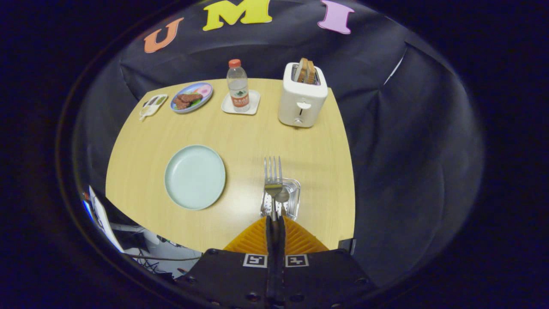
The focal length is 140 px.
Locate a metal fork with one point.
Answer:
(274, 186)

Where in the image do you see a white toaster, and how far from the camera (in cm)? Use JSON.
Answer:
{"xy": [302, 95], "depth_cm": 30.7}

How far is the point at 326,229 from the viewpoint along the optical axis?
1.040 ft

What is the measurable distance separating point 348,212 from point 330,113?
0.411 metres

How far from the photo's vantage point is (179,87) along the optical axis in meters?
0.496

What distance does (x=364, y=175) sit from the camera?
0.770 metres

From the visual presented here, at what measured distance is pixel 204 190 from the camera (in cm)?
32.8

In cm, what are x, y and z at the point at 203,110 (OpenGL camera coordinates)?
(-28.6, 20.7, -44.5)

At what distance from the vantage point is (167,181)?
0.997 feet

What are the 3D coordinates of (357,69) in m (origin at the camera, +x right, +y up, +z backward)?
(0.422, 0.535, -0.492)

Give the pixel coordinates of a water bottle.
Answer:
(238, 87)

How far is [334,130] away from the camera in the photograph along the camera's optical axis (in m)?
0.459

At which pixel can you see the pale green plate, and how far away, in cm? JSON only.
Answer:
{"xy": [194, 177], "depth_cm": 33.8}

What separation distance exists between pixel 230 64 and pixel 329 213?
0.529 m

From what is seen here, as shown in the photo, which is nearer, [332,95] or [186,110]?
[186,110]

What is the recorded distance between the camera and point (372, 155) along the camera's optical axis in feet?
2.303

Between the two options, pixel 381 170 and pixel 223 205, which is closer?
pixel 223 205

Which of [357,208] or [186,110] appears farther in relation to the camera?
[357,208]

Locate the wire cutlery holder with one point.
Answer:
[294, 194]

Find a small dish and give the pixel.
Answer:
(153, 105)

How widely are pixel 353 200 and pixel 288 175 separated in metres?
0.225

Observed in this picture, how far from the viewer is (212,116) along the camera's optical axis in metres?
0.435

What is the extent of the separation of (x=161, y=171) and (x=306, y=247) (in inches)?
18.59
